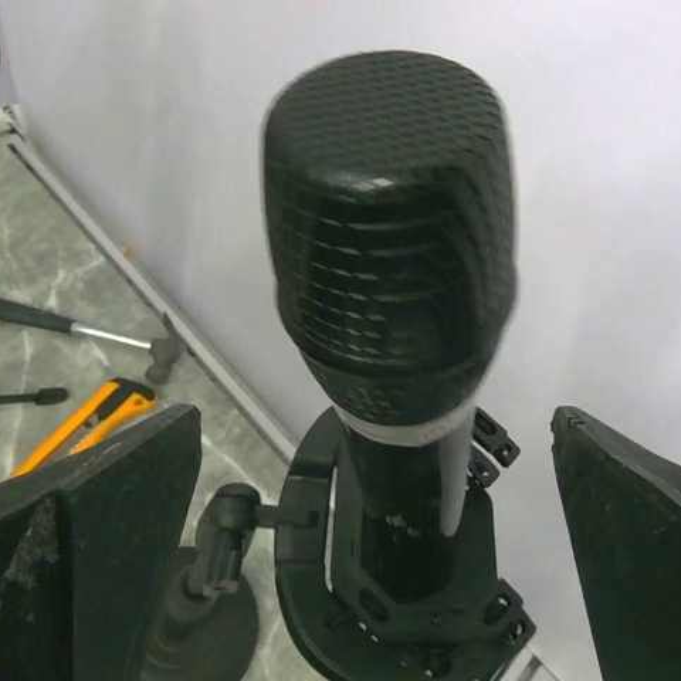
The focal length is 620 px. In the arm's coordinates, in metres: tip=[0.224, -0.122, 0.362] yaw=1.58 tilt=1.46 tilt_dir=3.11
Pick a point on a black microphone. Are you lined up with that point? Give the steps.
Black microphone: pixel (389, 256)
Going straight down, the gripper lands at: (371, 415)
Gap right in the picture: about -0.017 m (measured in the arm's xy plane; from this camera angle, the point appears right of the landing spot)
Gap up in the picture: about -0.010 m (measured in the arm's xy plane; from this camera angle, the point appears above the landing spot)
Picture right, in the arm's axes = (cos(yaw), sin(yaw)) = (cos(1.58), sin(1.58)) = (-0.009, 1.000)
Picture up, in the arm's axes = (-sin(yaw), cos(yaw)) = (-1.000, -0.009)
Move = gap right * picture right + gap up * picture up = -0.017 * (-0.009, 1.000) + (-0.010) * (-1.000, -0.009) = (0.010, -0.017) m
Target = tip + move = (0.224, -0.122) + (0.010, -0.017) = (0.234, -0.139) m
Distance to move = sqrt(0.010^2 + (-0.017)^2) = 0.01972 m
Lined up (within 0.02 m)? 0.01972 < 0.02, so yes
